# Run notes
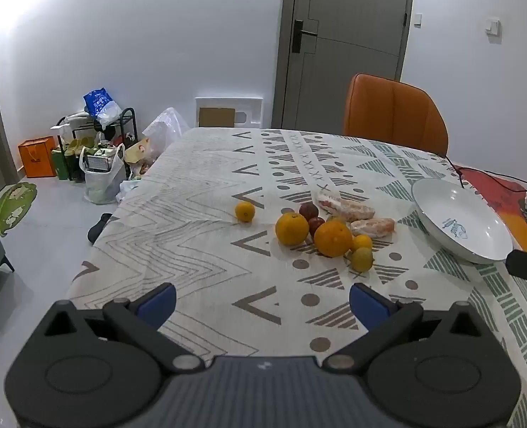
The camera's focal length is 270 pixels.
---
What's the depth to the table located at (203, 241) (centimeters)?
~29.4 cm.
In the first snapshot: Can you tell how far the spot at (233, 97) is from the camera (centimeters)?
~163.3 cm.
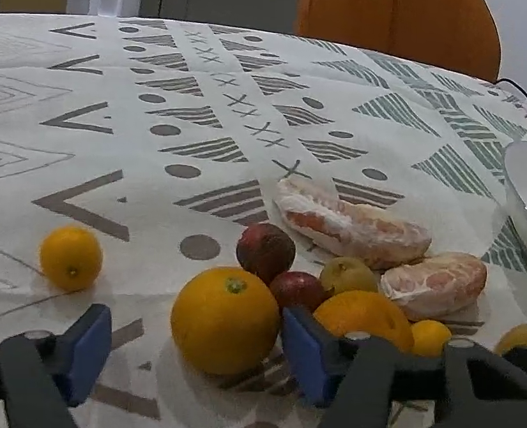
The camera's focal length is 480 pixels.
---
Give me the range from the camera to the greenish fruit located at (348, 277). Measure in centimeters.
~19.3 cm.
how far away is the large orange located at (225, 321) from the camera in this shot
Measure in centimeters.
~15.3 cm.
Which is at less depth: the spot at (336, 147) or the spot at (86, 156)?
The spot at (86, 156).
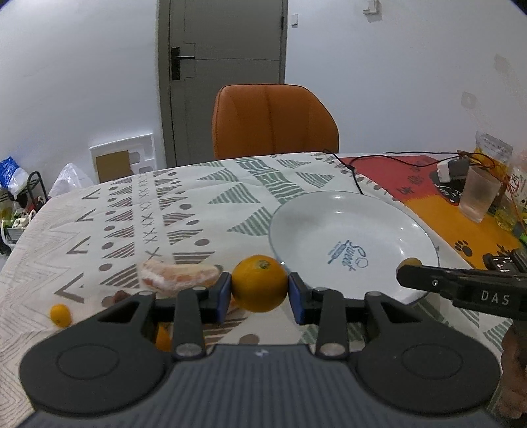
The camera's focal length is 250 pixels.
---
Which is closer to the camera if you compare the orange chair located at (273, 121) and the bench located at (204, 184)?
The bench.
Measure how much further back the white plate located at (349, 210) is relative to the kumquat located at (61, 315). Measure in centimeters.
~16.9 cm.
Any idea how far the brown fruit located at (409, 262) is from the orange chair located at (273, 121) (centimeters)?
~73.1 cm.
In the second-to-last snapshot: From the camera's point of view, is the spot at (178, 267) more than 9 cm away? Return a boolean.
True
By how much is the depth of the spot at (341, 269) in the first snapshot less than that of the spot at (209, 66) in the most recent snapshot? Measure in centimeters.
110.8 cm.
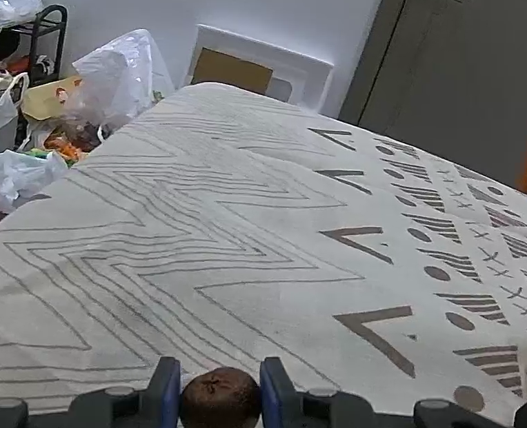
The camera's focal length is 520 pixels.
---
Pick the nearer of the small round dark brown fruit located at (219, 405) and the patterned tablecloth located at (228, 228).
The small round dark brown fruit.
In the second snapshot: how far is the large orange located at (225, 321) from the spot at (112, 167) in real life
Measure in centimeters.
~11.8 cm.
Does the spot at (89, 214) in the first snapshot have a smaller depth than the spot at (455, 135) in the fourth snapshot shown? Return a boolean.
True
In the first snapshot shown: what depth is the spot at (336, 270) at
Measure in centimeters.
~27.4 cm.
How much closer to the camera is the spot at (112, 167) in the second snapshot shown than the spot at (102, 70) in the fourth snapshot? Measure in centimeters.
124.4 cm.
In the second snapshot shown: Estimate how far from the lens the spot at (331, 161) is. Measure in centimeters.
~29.1 cm.
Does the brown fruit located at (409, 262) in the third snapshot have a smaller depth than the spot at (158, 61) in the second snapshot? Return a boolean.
True
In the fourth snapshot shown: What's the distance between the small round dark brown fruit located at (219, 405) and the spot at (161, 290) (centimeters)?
~10.0 cm.
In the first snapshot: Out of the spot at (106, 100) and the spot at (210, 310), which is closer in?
The spot at (210, 310).
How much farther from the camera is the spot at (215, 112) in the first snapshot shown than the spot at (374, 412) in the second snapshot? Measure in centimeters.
159.5 cm.
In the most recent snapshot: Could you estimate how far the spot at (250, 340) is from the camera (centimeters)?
~20.6 cm.
